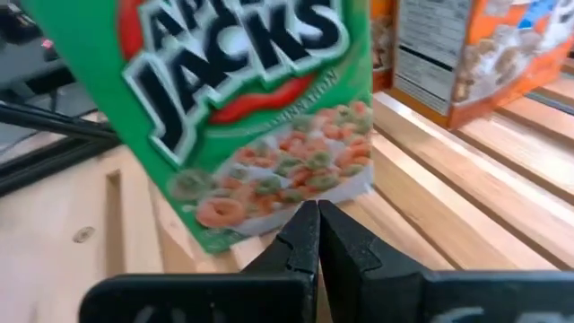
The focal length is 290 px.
The point at x=180, y=21 appears at a camera distance of 68 mm.
The point at x=499, y=25 appears at a camera distance of 112 mm.
The point at x=340, y=82 appears at a camera distance of 87 mm.
The point at x=148, y=154 appears at a camera distance of 86 mm.
